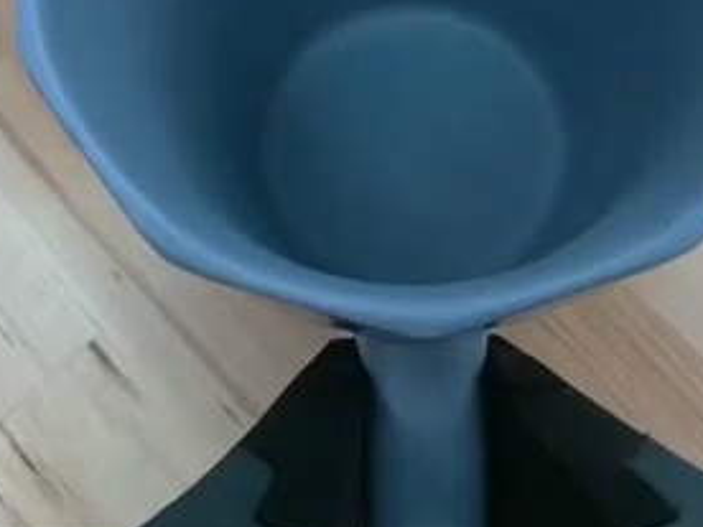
Between point (324, 148) and point (582, 304), the one that lies farther from the camera is point (582, 304).
From the viewpoint, point (100, 487) is farther than point (635, 187) by approximately 2.6 in.
From the viewpoint of this photo, point (309, 166) is 5.8 in away.
The nearer to the camera, of point (617, 464) and point (141, 288), is point (617, 464).
